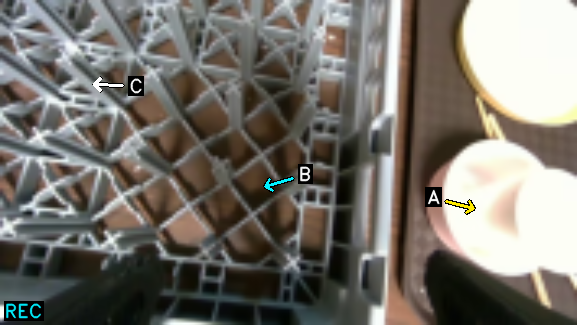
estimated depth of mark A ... 0.24 m.
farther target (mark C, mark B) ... Mark B.
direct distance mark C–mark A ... 0.31 m.
